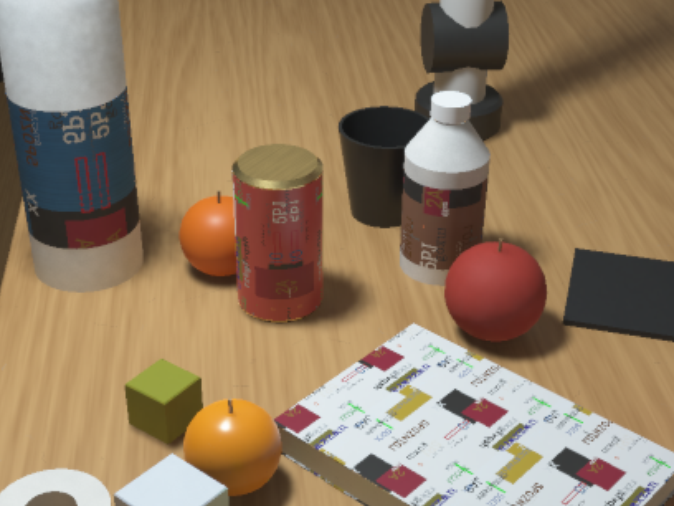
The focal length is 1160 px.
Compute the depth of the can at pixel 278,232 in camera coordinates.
0.84m
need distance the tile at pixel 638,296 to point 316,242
0.26m
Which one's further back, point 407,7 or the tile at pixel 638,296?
point 407,7
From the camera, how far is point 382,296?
0.92m
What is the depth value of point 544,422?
0.75m
